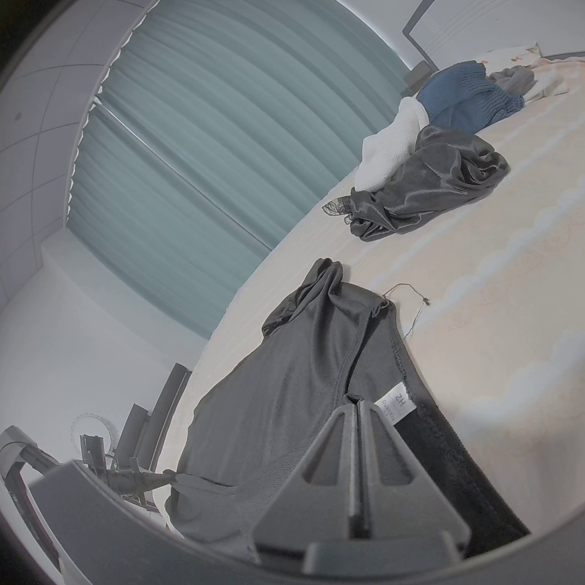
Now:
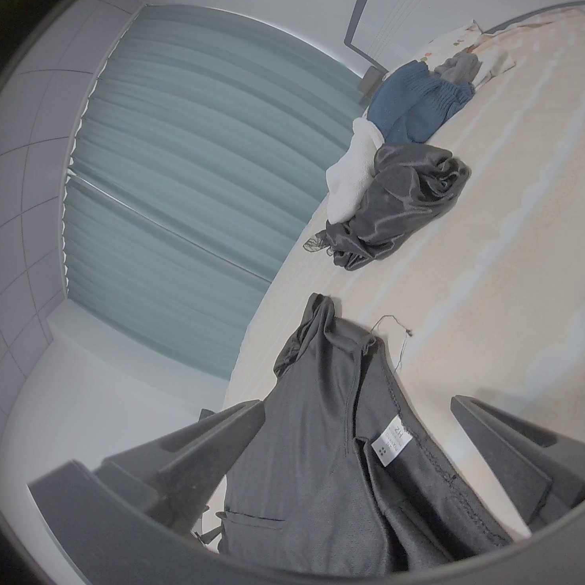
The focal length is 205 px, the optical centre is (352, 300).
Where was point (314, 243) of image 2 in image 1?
[334, 207]
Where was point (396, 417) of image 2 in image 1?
[400, 384]
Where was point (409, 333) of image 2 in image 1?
[427, 302]
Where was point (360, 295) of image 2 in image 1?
[373, 264]
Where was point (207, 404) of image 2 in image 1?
[182, 360]
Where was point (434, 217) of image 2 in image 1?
[467, 201]
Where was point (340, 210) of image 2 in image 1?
[369, 179]
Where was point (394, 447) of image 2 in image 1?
[392, 415]
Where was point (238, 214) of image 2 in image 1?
[255, 175]
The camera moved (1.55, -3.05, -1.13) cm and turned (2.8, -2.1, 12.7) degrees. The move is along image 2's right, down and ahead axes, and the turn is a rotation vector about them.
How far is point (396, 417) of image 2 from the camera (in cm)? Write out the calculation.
In image 1: (400, 384)
Lens distortion: too large to triangulate
Estimated depth ≈ 12.8 cm
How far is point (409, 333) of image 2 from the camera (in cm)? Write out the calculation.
In image 1: (427, 302)
Lens distortion: small
With the camera's turn undone = (427, 302) rotated by (-2.8, 2.1, -12.7) degrees = (435, 294)
Disparity in y = 294 - 333 = -39 px
Pixels from centre = 294 - 300 = -6 px
Depth = (focal length × move down - pixels from centre × move ahead) / disparity = (205 × (-3.05) - (-6) × (-1.13)) / (-39) = (-625.25 - 6.78) / (-39) = -632.03 / (-39) = 16.2 cm
